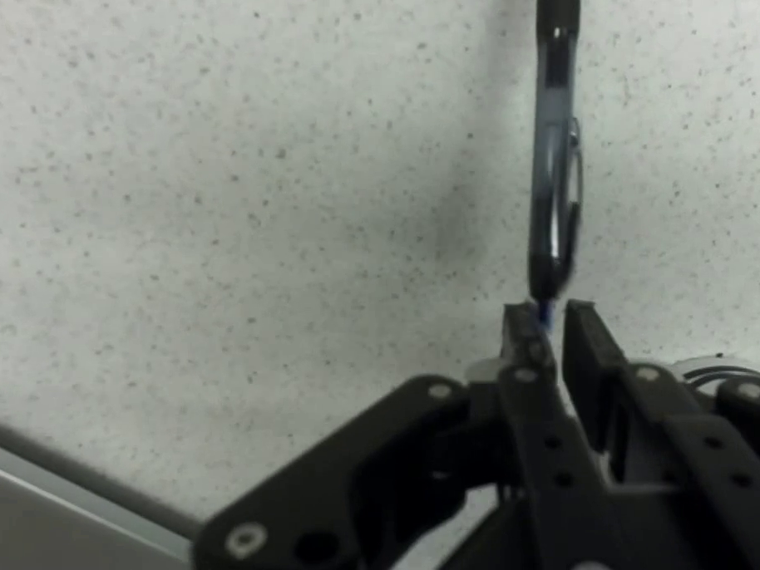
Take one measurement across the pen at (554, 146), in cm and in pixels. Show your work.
True size ≈ 1.3 cm
Edges: (533, 146), (579, 148)
Apparent size = √((579 - 533)² + (148 - 146)²) = 46 px
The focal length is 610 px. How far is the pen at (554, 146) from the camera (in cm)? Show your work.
Distance = focal length × true size / apparent size = 610 × 1.3 / 46 = 17.2 cm
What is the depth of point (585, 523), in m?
0.078
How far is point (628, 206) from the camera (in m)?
0.211
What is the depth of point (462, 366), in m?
0.232
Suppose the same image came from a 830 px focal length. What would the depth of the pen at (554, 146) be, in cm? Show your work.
Distance = focal length × true size / apparent size = 830 × 1.3 / 46 = 23.5 cm
